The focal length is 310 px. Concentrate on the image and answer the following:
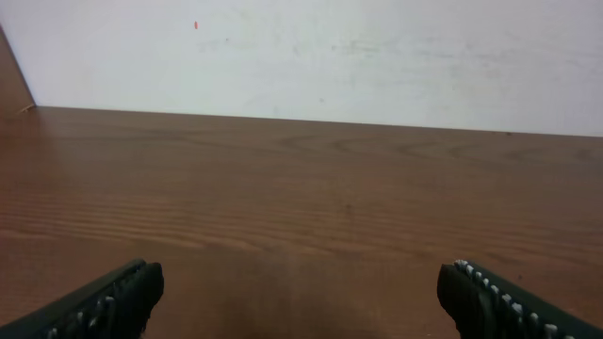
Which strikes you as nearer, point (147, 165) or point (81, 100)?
point (147, 165)

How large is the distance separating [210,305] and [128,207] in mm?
185

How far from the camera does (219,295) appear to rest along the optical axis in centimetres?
27.6

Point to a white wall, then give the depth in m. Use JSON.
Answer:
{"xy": [311, 47], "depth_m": 0.545}

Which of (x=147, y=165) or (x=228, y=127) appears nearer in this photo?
(x=147, y=165)

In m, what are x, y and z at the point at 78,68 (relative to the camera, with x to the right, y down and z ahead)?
(-0.428, -0.193, 0.575)

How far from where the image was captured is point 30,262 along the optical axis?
0.978 feet

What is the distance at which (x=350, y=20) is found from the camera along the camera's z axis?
1.705 feet

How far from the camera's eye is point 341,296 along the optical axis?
0.280m

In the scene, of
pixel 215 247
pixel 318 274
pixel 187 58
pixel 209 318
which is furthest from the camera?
pixel 187 58

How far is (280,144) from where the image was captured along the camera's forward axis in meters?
0.528

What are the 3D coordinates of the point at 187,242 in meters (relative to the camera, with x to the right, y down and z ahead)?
(-0.126, 0.078, 0.329)

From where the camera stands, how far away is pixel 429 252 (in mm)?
329

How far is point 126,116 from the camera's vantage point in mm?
600

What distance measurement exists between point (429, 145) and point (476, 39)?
7.90 inches

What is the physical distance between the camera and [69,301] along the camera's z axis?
0.063m

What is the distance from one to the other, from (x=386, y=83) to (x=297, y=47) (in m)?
0.179

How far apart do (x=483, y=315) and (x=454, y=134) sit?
58.2 cm
